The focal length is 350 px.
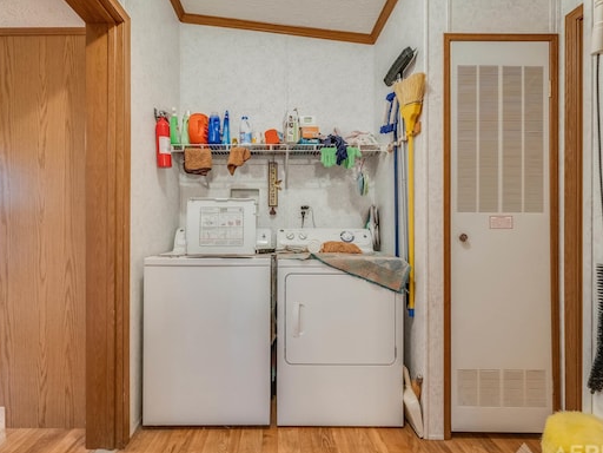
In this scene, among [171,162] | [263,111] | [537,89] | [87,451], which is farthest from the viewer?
[263,111]

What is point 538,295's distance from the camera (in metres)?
1.90

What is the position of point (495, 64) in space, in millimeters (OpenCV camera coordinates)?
(994, -839, 1902)

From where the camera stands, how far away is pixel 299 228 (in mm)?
2663

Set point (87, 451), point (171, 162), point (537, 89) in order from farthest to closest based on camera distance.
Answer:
1. point (171, 162)
2. point (537, 89)
3. point (87, 451)

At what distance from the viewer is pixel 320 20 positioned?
2662 mm

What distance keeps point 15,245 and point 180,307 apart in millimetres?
990

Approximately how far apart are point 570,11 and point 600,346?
5.42ft

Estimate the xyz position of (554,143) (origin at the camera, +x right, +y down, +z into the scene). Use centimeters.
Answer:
(128, -42, 190)

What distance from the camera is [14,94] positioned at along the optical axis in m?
1.82

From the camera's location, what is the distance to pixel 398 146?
225 cm

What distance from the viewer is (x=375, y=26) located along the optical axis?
107 inches

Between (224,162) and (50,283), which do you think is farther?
(224,162)

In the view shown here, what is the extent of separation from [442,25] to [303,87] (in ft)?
3.81

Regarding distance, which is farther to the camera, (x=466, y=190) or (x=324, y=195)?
(x=324, y=195)

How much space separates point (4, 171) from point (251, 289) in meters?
1.52

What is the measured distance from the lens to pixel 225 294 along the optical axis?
6.11ft

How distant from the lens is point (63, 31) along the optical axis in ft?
6.05

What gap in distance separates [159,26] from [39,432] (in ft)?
8.10

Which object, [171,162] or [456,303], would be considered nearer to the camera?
[456,303]

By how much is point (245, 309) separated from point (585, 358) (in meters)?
1.43

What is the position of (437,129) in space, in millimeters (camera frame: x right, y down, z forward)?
(699, -505, 1880)

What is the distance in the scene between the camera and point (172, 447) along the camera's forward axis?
1682 mm
